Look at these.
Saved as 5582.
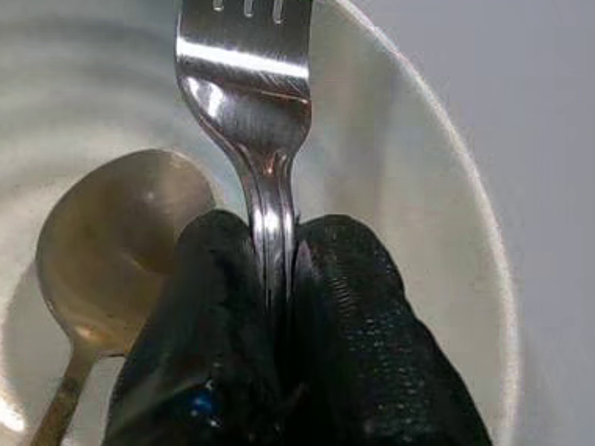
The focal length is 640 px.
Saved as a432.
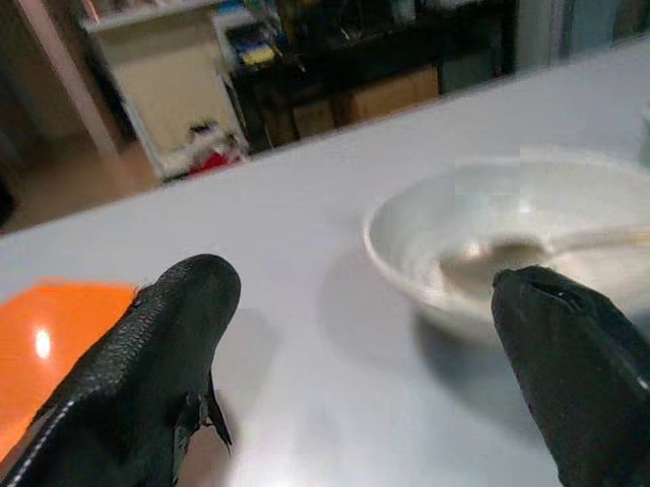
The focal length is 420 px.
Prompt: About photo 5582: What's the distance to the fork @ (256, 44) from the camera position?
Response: about 0.123 m

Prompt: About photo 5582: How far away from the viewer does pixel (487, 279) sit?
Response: about 0.138 m

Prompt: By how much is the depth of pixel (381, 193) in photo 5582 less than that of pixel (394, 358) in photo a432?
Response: 0.092 m

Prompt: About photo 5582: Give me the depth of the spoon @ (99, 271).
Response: about 0.136 m

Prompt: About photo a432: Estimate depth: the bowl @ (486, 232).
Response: about 0.282 m

